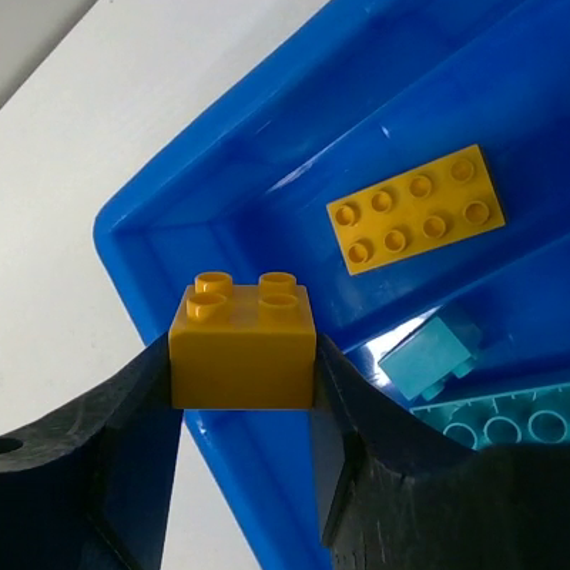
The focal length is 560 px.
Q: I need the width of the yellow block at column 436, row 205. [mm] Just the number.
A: 31
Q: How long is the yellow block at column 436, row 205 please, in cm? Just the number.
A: 6.3
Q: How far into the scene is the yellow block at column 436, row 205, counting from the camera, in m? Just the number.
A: 0.212
